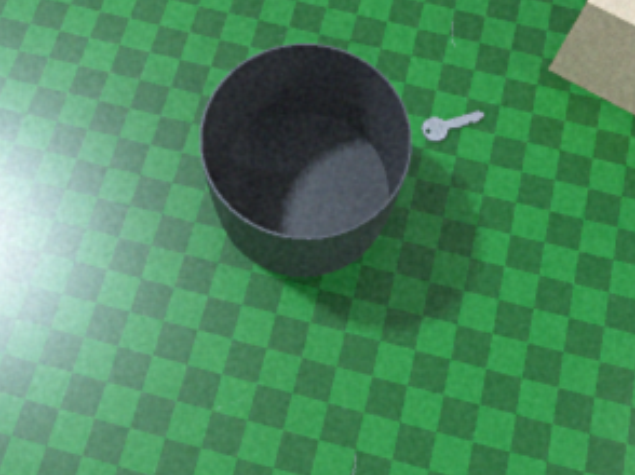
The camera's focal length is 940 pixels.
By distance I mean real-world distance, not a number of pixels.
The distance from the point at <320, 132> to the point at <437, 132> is 8.6 cm.
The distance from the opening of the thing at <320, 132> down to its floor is 9.9 cm.
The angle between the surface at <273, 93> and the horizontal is 88°.
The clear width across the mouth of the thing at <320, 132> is 12.9 cm.
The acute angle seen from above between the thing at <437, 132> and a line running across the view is 27°.
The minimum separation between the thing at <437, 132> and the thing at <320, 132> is 3.7 cm.
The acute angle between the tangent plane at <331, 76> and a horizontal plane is 89°.
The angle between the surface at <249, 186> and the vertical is 90°.
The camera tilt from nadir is 17°.
